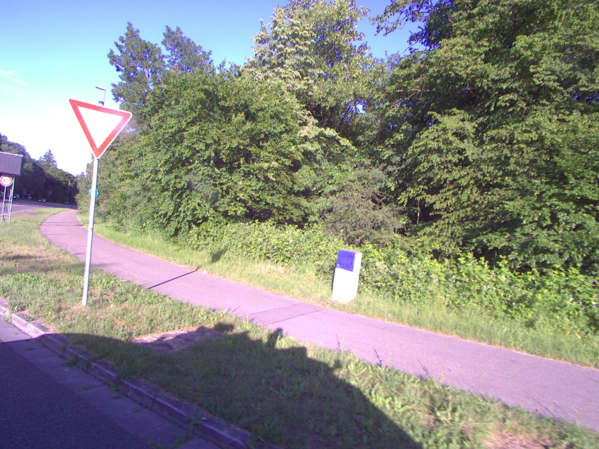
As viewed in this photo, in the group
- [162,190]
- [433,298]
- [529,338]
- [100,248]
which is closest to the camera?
[529,338]

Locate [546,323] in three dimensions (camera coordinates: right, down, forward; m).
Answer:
(4.40, 1.71, 6.75)

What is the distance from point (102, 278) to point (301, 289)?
165 inches

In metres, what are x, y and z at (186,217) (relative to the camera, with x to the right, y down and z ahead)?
(-4.50, -0.25, 14.50)

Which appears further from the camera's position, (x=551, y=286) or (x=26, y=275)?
(x=551, y=286)

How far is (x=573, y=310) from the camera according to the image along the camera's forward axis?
23.4 ft

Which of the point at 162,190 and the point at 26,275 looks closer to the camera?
the point at 26,275

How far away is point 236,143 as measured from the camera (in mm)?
13668

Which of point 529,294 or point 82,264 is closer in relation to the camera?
point 529,294

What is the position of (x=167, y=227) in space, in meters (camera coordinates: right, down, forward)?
(-6.11, 0.14, 16.90)

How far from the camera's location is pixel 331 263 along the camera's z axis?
9895 mm

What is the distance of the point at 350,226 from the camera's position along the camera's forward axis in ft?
46.8

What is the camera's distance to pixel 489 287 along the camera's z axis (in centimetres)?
790

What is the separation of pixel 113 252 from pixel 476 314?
1081 cm

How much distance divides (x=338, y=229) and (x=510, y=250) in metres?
5.65

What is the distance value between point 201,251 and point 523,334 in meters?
10.3

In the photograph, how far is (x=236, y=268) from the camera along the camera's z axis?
10.4 m

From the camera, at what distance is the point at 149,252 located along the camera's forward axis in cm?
1285

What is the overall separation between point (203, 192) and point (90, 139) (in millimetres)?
8683

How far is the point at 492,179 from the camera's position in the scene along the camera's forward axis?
11.9m

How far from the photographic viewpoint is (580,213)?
9316mm

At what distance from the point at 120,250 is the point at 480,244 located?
38.9ft

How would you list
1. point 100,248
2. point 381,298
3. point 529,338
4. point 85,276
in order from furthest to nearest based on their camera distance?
1. point 100,248
2. point 381,298
3. point 85,276
4. point 529,338
